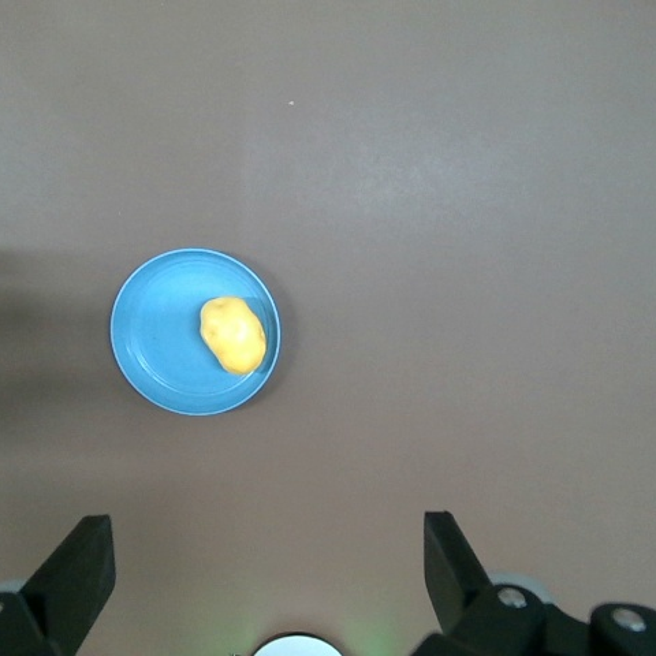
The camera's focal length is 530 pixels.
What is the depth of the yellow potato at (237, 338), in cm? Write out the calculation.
True size ≈ 9.2 cm
Edges: (210, 301), (257, 366)
Apparent size = √((257 - 210)² + (366 - 301)²) = 80 px
Distance from the camera = focal length · true size / apparent size = 530 · 9.2 / 80 = 61.0 cm
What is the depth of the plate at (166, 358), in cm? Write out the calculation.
True size ≈ 19.8 cm
Edges: (111, 332), (279, 332)
Apparent size = 279 - 111 = 168 px
Distance from the camera = focal length · true size / apparent size = 530 · 19.8 / 168 = 62.5 cm
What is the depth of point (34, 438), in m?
0.669
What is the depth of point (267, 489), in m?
0.681
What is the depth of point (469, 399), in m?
0.658
